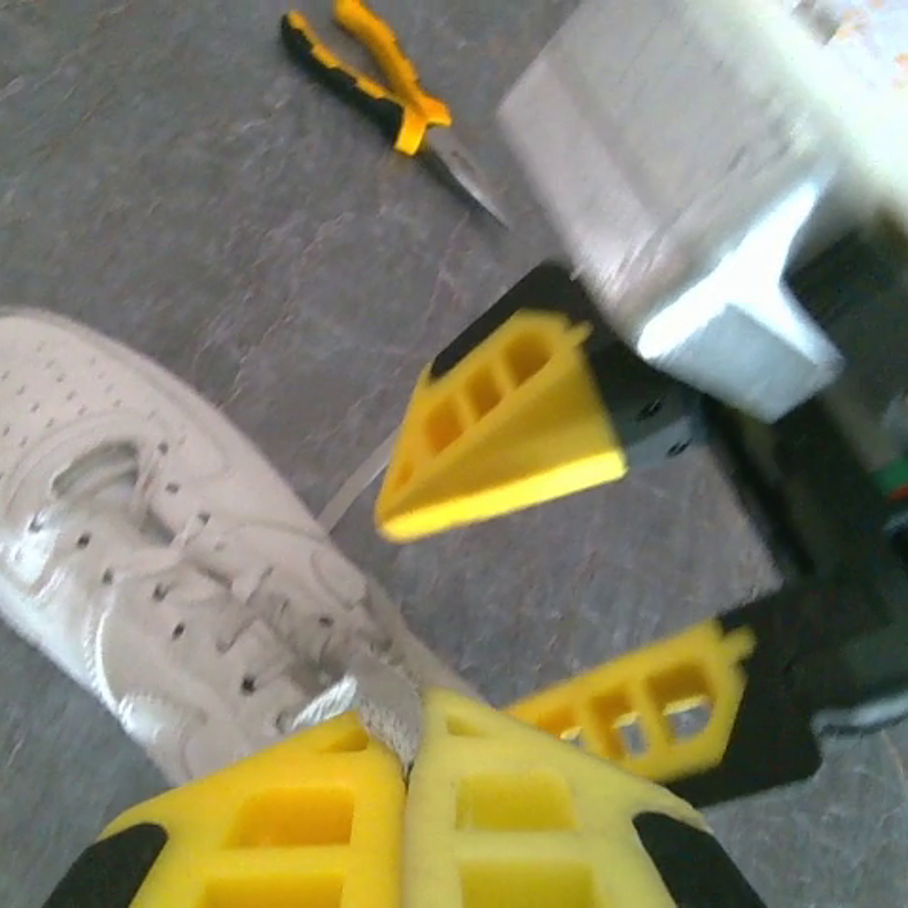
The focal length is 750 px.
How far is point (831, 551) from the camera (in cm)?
11.0
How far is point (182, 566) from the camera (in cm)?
19.8
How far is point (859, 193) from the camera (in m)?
0.061
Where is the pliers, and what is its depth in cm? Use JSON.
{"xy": [417, 122], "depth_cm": 38.0}
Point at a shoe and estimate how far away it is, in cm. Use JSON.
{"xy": [120, 521], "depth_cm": 20.6}
